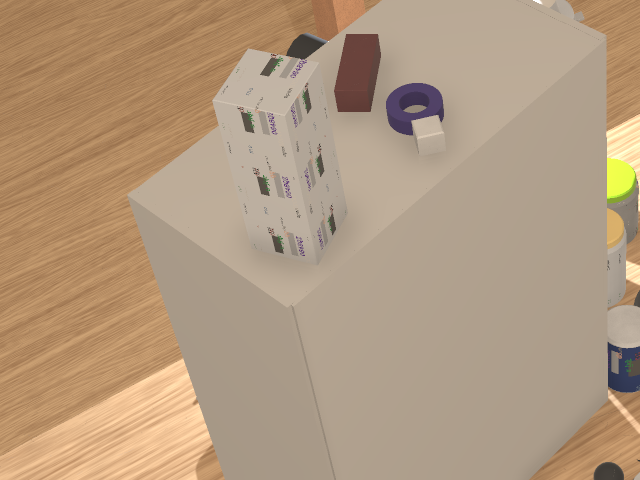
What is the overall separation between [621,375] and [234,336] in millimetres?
698

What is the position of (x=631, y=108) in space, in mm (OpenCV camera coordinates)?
(743, -314, 3582)

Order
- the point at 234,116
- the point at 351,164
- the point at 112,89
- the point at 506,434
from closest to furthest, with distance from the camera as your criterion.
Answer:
the point at 234,116 < the point at 351,164 < the point at 506,434 < the point at 112,89

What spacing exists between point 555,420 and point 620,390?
5.68 inches

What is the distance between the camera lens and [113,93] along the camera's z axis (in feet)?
12.768

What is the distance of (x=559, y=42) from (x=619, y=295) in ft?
2.168

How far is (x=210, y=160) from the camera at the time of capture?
5.115 feet

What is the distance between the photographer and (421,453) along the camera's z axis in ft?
5.718

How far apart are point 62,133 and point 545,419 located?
7.055 feet

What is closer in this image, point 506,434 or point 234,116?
point 234,116

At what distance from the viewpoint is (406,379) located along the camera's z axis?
163.4 centimetres

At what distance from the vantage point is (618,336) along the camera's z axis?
2008mm

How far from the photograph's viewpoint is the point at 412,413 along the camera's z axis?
168.1 centimetres

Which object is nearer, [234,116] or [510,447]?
[234,116]

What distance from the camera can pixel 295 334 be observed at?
1441 millimetres

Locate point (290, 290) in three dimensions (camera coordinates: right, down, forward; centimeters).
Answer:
(-2.8, 4.8, 142.3)

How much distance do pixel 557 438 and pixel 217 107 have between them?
2.903 ft

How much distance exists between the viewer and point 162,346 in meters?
3.296

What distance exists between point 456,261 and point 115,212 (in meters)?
2.106

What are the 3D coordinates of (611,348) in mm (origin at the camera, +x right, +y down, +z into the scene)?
(391, 146, 2014)

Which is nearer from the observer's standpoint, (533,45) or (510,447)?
(533,45)

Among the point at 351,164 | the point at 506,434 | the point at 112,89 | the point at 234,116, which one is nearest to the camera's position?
the point at 234,116

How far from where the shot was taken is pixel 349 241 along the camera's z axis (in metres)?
1.455
